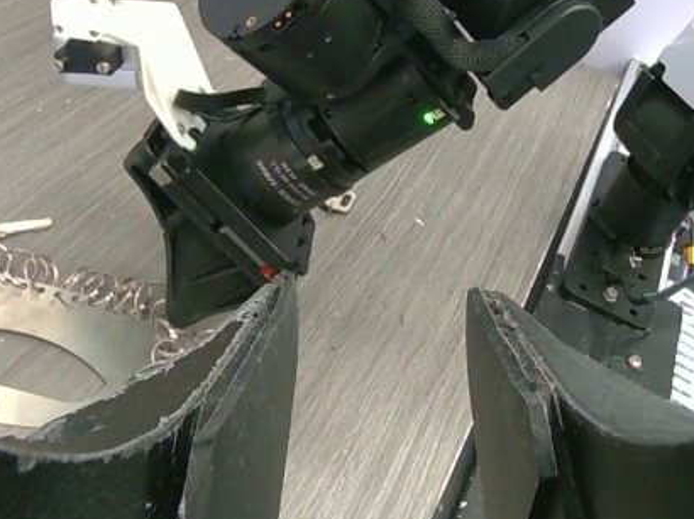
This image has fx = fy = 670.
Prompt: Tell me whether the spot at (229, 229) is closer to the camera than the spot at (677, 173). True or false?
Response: true

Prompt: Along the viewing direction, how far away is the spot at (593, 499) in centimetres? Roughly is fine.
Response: 6 centimeters

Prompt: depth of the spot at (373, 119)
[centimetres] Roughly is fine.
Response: 28 centimeters

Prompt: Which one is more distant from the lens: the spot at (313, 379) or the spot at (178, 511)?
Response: the spot at (313, 379)

